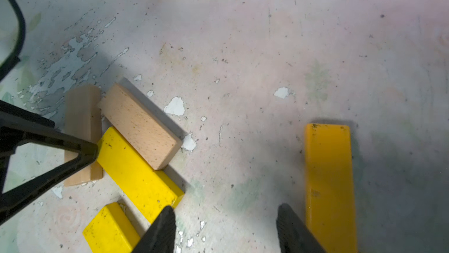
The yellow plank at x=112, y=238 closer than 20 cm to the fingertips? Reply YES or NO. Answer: YES
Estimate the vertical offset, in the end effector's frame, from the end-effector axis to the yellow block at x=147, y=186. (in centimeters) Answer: down: 4.6 cm
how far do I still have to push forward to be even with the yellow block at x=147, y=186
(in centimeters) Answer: 5.4 cm
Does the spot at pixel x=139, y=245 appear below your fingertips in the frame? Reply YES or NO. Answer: YES
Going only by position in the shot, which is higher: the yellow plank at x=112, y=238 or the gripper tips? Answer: the gripper tips
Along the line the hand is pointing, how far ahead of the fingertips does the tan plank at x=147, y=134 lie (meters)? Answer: 0.082 m
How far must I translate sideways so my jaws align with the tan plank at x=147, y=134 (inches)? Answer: left: 2.6 in
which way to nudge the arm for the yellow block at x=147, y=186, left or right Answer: left
